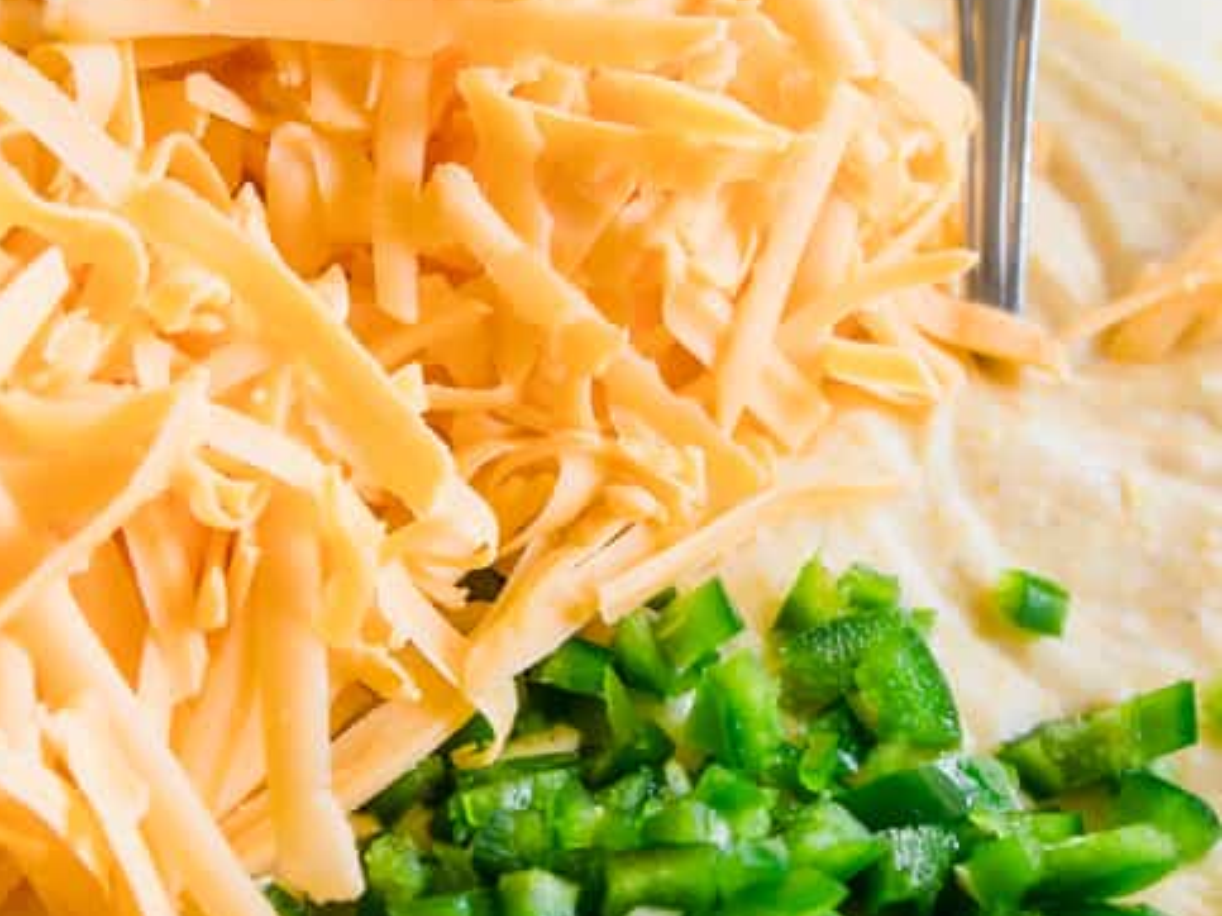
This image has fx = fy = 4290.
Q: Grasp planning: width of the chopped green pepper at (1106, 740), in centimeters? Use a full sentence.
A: From the image, the width of the chopped green pepper at (1106, 740) is estimated at 0.6 cm.
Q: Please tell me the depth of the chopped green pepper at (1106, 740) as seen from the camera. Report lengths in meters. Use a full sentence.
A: In camera coordinates, the chopped green pepper at (1106, 740) has a depth of 0.378 m.
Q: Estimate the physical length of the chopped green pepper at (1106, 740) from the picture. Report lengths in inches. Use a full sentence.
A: The length of the chopped green pepper at (1106, 740) is about 0.7 in.
